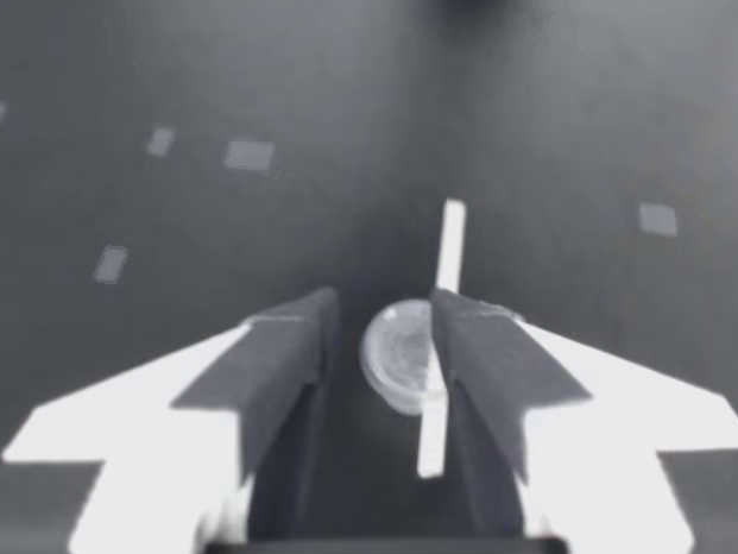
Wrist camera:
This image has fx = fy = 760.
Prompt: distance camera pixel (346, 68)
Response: roughly 43.3 centimeters

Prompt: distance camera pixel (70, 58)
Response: roughly 42.7 centimeters

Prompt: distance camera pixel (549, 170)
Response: roughly 39.8 centimeters

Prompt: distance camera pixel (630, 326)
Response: roughly 34.8 centimeters

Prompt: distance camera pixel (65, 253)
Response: roughly 35.4 centimeters

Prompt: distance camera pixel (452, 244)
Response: roughly 36.8 centimeters

